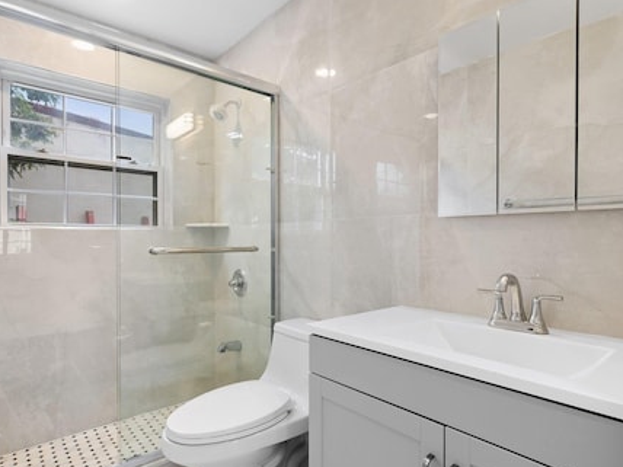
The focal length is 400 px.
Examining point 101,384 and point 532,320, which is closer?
point 532,320

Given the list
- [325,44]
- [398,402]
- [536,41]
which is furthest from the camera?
[325,44]

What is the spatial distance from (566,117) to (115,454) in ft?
7.72

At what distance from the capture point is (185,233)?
2.11 meters

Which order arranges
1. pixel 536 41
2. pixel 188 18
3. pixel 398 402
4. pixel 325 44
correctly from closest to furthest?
1. pixel 398 402
2. pixel 536 41
3. pixel 325 44
4. pixel 188 18

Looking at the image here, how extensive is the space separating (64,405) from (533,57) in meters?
2.71

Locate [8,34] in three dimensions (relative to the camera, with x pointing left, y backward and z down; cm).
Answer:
(156, -212, -103)

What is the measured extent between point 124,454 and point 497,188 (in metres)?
1.97

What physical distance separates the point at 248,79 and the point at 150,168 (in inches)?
27.2

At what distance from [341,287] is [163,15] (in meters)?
1.86

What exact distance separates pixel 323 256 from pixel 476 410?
1204 mm

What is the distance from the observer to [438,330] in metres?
1.32

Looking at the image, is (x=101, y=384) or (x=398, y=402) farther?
(x=101, y=384)

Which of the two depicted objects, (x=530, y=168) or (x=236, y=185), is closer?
(x=530, y=168)

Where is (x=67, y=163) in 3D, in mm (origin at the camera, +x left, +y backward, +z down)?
(1352, -2273, -387)

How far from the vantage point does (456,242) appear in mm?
1442

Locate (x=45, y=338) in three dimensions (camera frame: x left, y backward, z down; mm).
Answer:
(1424, -2190, 564)

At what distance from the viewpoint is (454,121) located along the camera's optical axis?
1431 mm

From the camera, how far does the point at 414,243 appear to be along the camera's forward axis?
62.2 inches

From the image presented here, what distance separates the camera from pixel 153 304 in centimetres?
209

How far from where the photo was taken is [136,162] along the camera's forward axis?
2033 millimetres

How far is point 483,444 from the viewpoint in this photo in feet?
2.72

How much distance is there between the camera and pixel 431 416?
93cm
